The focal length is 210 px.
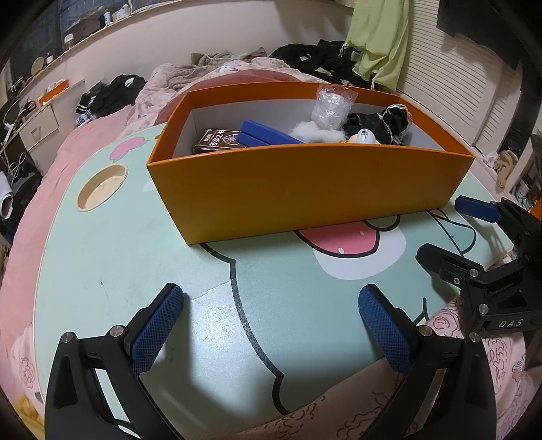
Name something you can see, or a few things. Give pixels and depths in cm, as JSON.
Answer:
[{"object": "counter", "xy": [102, 257], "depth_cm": 12.3}, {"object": "pink tongue", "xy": [339, 239], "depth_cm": 13.5}]

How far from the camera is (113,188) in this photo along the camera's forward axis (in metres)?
0.175

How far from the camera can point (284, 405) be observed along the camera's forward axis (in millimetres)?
74

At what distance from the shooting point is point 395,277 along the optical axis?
11.6 centimetres

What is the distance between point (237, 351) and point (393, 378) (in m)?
0.082

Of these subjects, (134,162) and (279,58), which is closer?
(134,162)

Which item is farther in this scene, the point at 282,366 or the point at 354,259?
the point at 354,259

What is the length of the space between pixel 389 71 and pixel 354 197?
3.421 ft

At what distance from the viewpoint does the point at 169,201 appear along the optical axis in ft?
0.329

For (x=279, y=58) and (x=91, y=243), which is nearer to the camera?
(x=91, y=243)

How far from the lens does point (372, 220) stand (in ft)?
0.474

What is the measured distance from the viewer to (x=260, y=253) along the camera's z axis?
12.8 centimetres

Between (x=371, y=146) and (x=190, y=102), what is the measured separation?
0.162 metres

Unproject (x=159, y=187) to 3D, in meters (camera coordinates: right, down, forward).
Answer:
(-0.055, -0.020, 0.093)

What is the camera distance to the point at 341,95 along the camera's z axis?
6.17 inches

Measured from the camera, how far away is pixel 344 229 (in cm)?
13.9

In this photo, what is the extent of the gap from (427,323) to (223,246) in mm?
138

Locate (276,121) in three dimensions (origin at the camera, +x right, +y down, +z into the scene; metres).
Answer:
(0.007, -0.103, 0.186)
